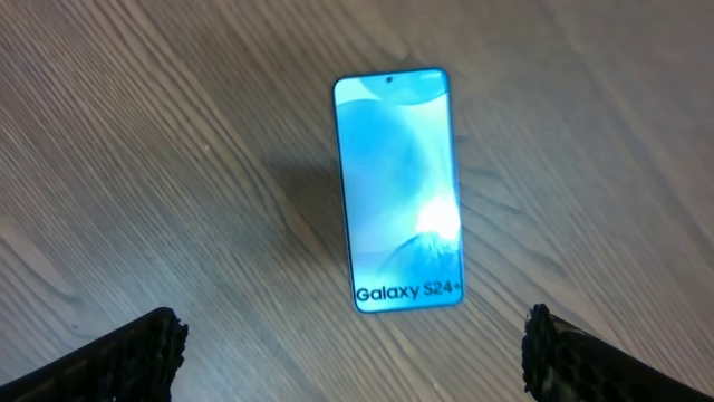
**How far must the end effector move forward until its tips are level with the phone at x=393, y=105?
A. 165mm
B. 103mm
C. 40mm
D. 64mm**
A

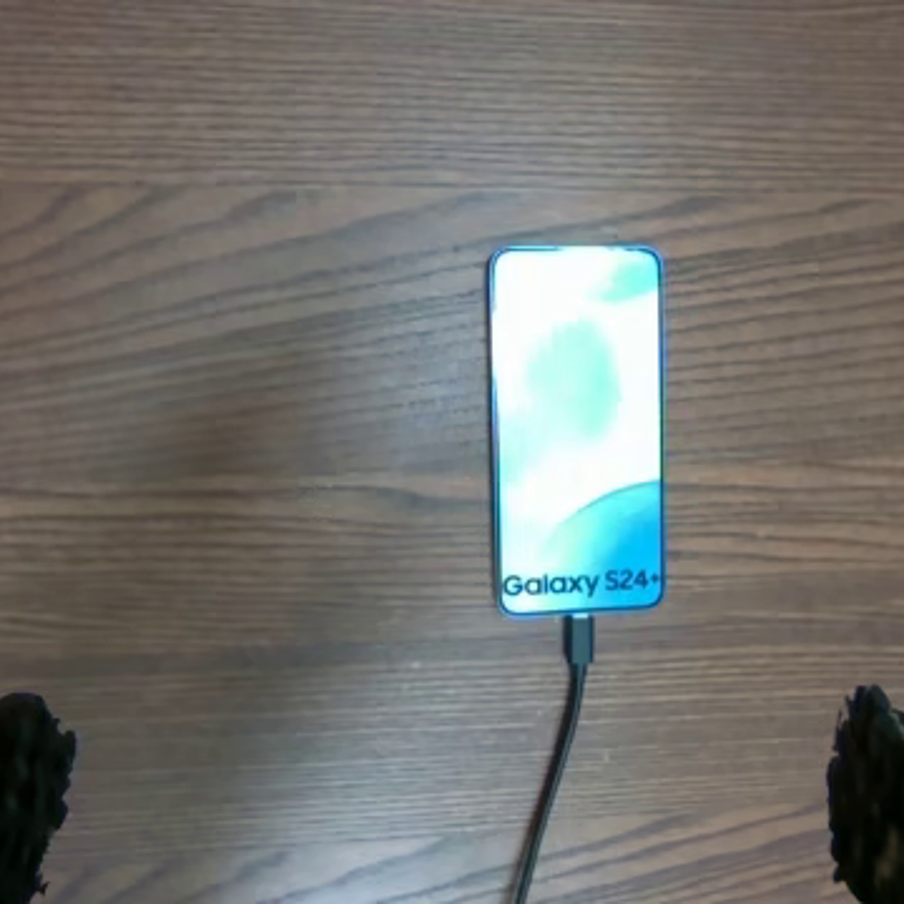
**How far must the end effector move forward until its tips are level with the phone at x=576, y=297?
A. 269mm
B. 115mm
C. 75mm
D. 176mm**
A

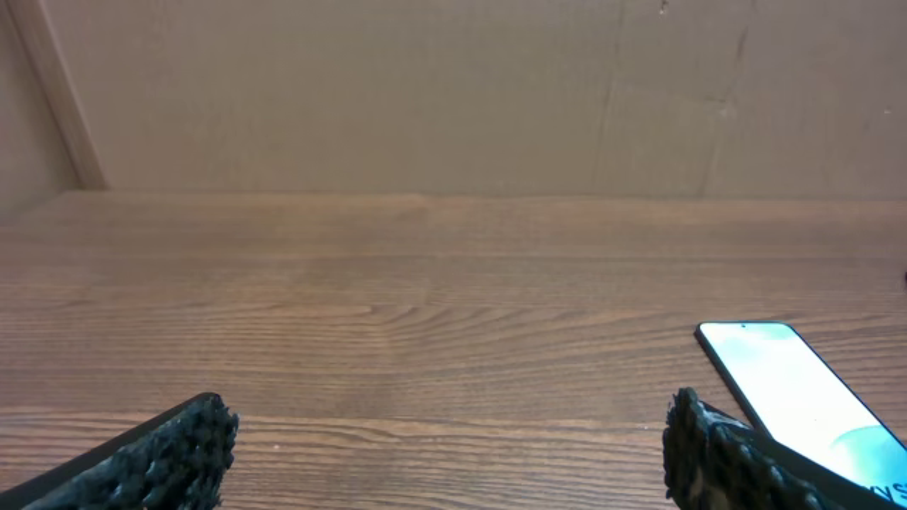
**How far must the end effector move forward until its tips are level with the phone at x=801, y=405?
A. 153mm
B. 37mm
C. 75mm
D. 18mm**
A

